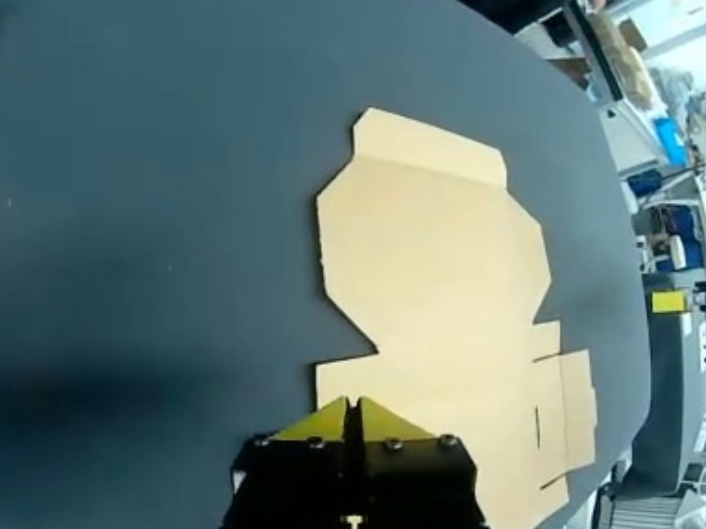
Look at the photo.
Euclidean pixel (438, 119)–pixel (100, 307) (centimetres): 31.8
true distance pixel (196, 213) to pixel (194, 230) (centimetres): 1.0
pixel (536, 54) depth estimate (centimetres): 55.5
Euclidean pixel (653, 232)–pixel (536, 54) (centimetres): 343.9
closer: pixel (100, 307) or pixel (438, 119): pixel (100, 307)
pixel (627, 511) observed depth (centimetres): 125.3
